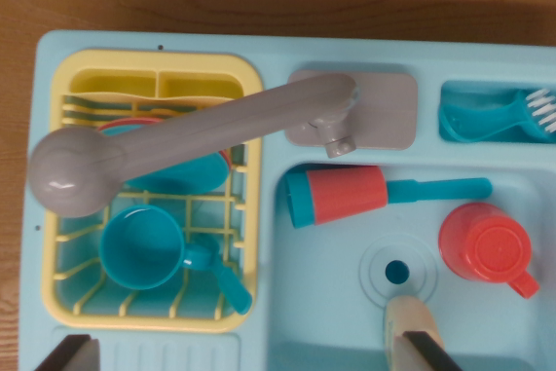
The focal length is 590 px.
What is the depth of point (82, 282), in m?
0.423
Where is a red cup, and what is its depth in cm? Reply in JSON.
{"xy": [485, 246], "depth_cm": 40.9}
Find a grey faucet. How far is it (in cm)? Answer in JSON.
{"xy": [79, 166], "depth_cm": 20.4}
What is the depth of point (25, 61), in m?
0.511
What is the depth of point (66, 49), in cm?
41.2
